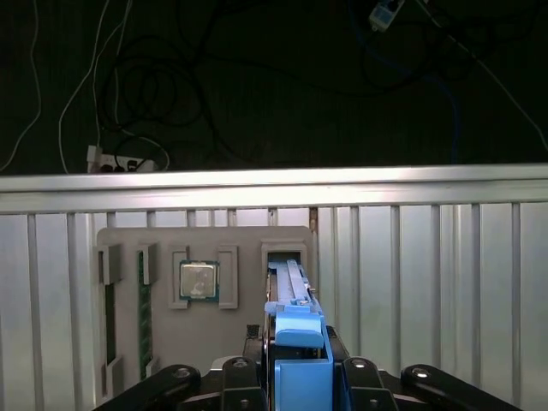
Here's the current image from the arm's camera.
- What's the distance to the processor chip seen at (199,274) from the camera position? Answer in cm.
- The z-distance from the camera to the processor chip seen at (199,274) is 31.4 centimeters.
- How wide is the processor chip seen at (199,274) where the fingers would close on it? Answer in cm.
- A grasp on the processor chip seen at (199,274) requires a jaw opening of about 3.4 centimeters.
